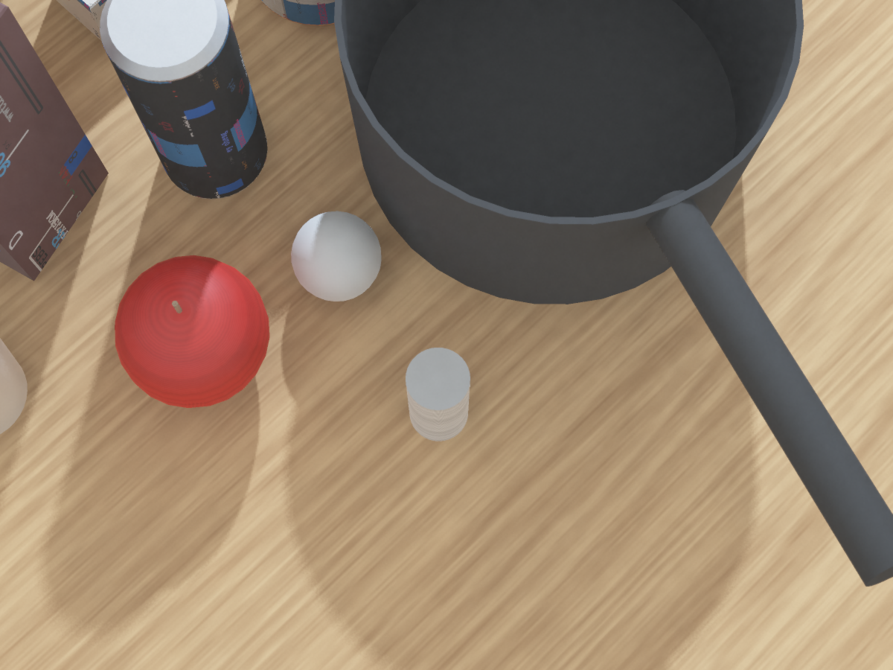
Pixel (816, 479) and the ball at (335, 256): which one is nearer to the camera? pixel (816, 479)
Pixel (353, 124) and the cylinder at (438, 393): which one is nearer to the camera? the cylinder at (438, 393)
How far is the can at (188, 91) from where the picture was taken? 56.1 cm
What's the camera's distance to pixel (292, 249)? 63.5 cm
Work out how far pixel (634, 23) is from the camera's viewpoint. 69.7 cm
